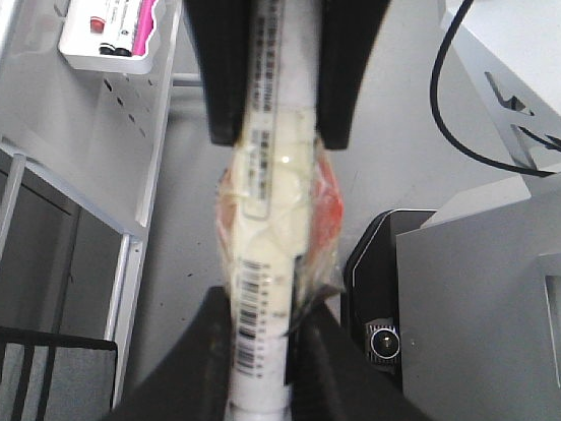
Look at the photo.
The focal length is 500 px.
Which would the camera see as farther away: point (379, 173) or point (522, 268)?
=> point (379, 173)
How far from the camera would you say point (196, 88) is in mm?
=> 1205
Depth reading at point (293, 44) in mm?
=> 87
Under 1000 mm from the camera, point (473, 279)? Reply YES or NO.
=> YES
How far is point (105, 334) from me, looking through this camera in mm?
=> 604
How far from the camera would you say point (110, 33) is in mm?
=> 465
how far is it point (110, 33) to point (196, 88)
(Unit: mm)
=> 752
